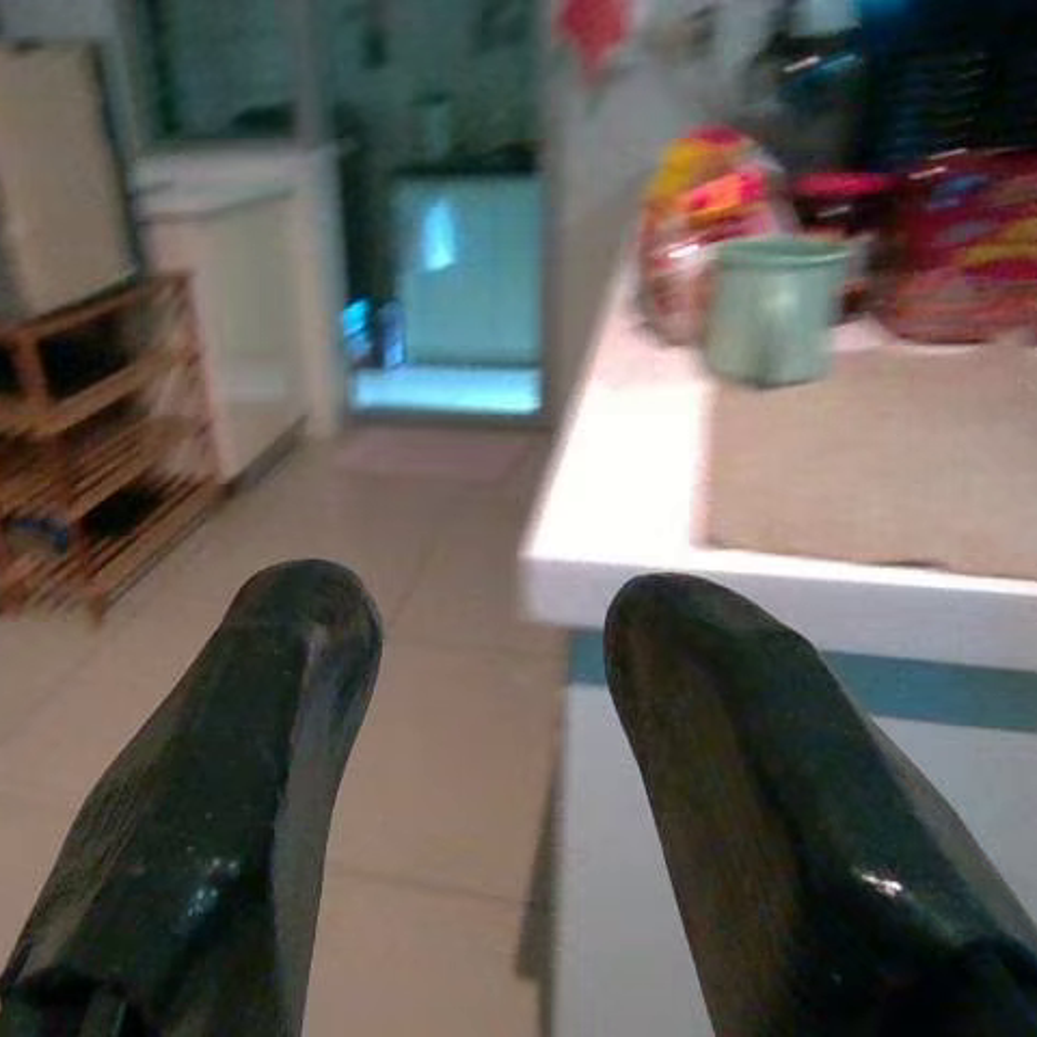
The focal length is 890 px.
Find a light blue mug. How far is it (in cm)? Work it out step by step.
Pixel: (780, 286)
Opposite edges: (711, 301), (837, 319)
Span in pixels = sqrt((837 - 711)^2 + (319 - 301)^2) = 127 px
Real span: about 7.5 cm
Distance from the camera = focal length * real span / span in pixels = 890 * 7.5 / 127 = 52.6 cm
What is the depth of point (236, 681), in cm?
7.1
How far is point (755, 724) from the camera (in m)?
0.068
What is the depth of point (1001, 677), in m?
0.347
